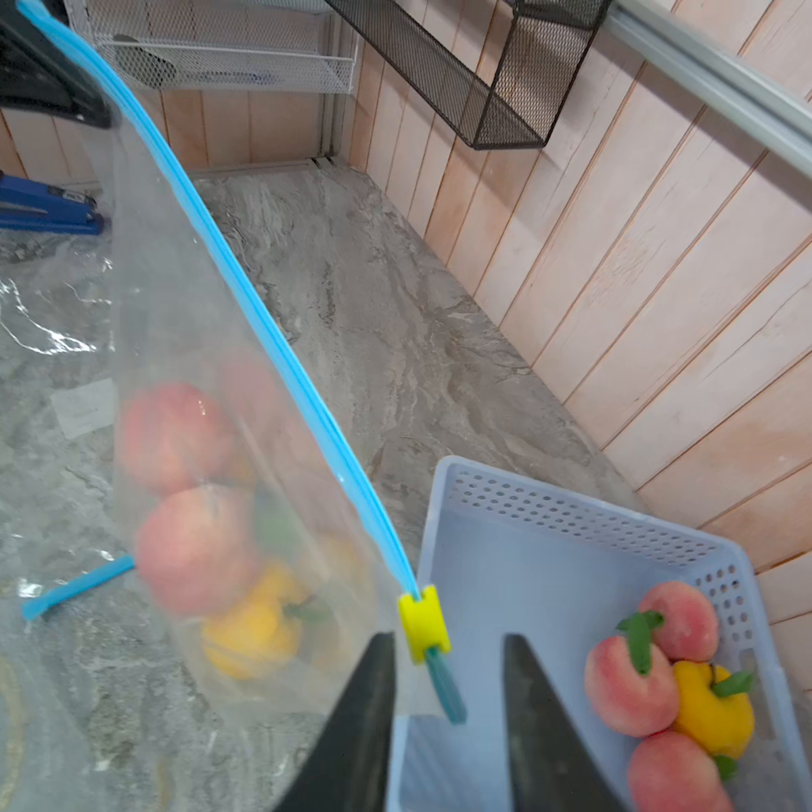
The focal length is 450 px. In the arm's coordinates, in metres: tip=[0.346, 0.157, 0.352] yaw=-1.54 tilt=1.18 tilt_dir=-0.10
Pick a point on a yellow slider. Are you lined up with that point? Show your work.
Yellow slider: pixel (423, 626)
Going straight down, the gripper lands at: (445, 669)
Gap right in the image ≈ -0.006 m
Gap up in the image ≈ 0.007 m
Image right, in the arm's axes = (cos(yaw), sin(yaw)) = (cos(-1.54), sin(-1.54)) = (0.031, -1.000)
Image up, in the arm's axes = (-sin(yaw), cos(yaw)) = (1.000, 0.031)
Move = gap right × image right + gap up × image up = -0.006 × (0.031, -1.000) + 0.007 × (1.000, 0.031) = (0.007, 0.006) m
Goal = tip + move = (0.346, 0.157) + (0.007, 0.006) = (0.353, 0.163) m
Distance to move = √(0.007² + 0.006²) = 0.009 m
Lined up (within 0.02 m)? 0.009 < 0.02, so yes
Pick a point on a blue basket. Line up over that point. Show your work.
Blue basket: pixel (570, 506)
Going straight down, the gripper lands at: (445, 669)
Gap right in the image ≈ 0.200 m
Gap up in the image ≈ 0.196 m
Image right, in the arm's axes = (cos(yaw), sin(yaw)) = (cos(-1.54), sin(-1.54)) = (0.031, -1.000)
Image up, in the arm's axes = (-sin(yaw), cos(yaw)) = (1.000, 0.031)
Move = gap right × image right + gap up × image up = 0.200 × (0.031, -1.000) + 0.196 × (1.000, 0.031) = (0.202, -0.194) m
Goal = tip + move = (0.346, 0.157) + (0.202, -0.194) = (0.548, -0.037) m
Distance to move = √(0.202² + (-0.194)²) = 0.280 m
Lined up before the move (within 0.02 m)? 0.280 ≥ 0.02, so no
